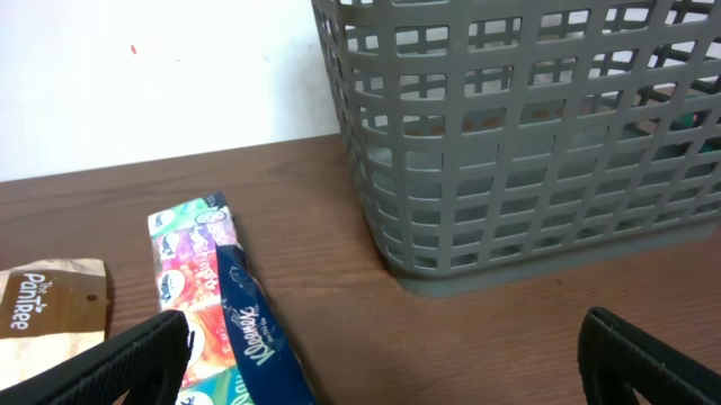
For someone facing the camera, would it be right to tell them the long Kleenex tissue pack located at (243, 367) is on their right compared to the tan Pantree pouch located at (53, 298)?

no

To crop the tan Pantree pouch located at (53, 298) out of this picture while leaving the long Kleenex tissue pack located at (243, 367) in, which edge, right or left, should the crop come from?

left

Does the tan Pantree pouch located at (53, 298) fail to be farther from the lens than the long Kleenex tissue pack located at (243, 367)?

no

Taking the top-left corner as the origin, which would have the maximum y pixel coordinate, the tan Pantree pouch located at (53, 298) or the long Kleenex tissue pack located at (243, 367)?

the long Kleenex tissue pack

